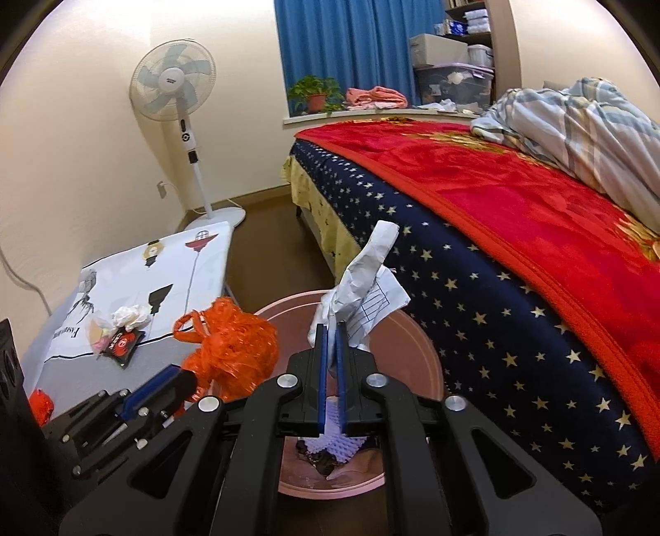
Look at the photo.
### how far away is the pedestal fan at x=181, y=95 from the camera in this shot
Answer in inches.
33.5 inches.

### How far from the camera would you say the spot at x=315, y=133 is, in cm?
74.3 centimeters.

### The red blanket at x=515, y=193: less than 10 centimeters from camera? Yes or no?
No.

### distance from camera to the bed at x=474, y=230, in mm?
190 millimeters.

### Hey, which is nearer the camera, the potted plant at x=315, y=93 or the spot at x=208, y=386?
The spot at x=208, y=386.

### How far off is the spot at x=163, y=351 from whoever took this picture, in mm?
272 millimeters.

